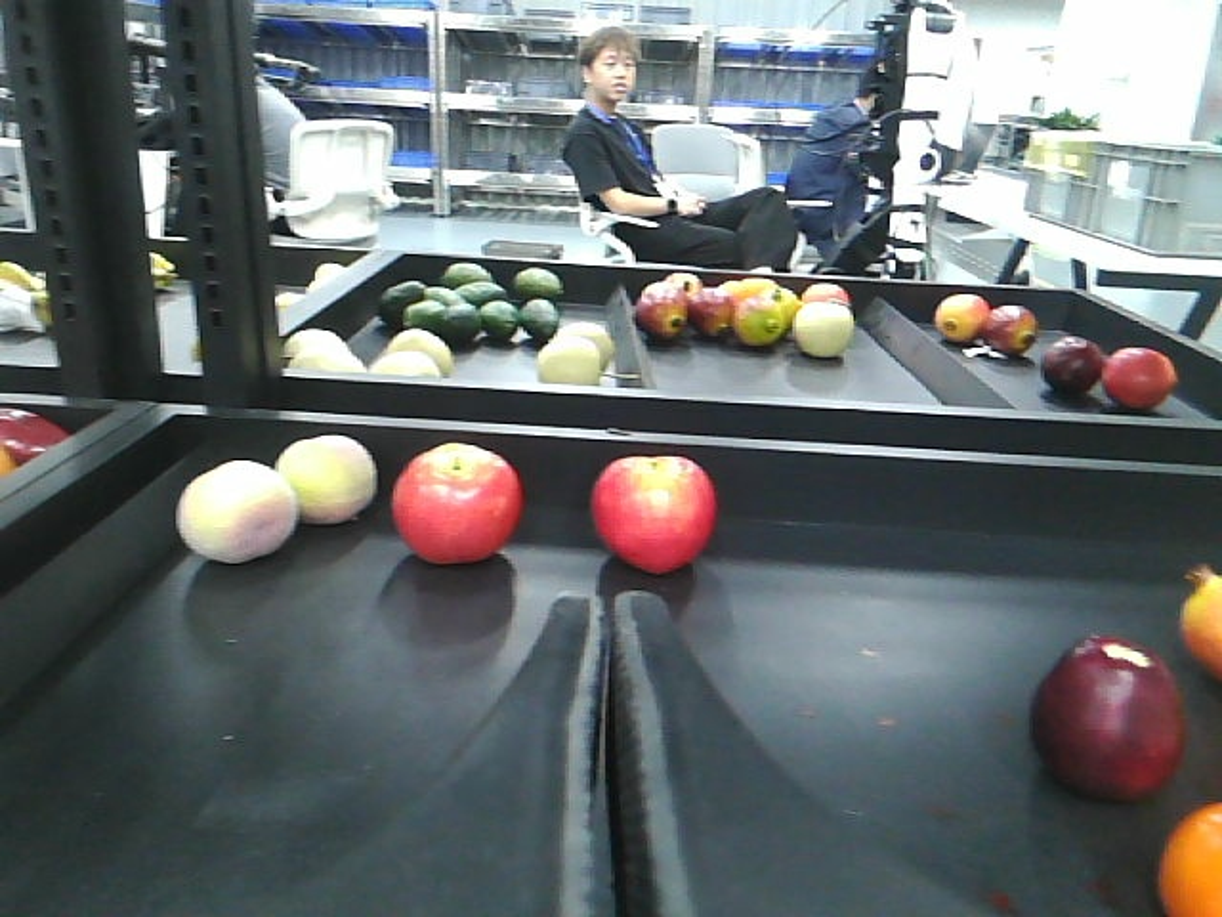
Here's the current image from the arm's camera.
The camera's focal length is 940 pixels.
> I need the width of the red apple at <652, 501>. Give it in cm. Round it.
10 centimeters.
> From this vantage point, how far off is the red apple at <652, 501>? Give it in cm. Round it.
71 centimeters.
